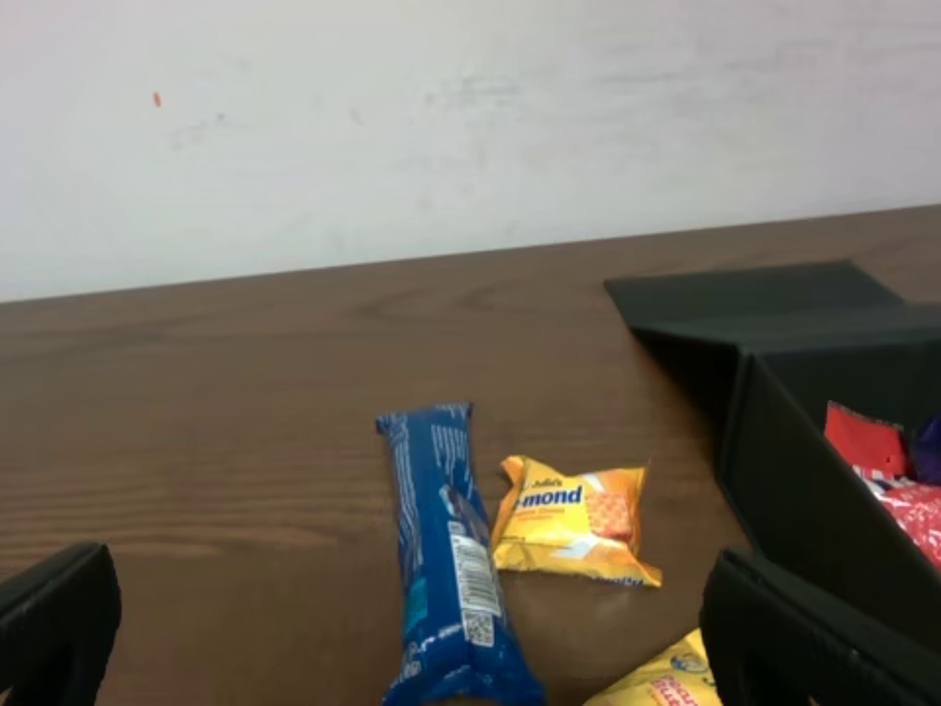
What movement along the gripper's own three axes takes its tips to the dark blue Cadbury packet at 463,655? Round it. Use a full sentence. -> The displacement from the fingertips to the dark blue Cadbury packet at 463,655 in the end-effector frame is 0.02 m right, 0.12 m down and 0.08 m forward.
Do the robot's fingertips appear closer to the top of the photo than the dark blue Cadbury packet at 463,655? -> Yes.
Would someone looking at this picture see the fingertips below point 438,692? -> No.
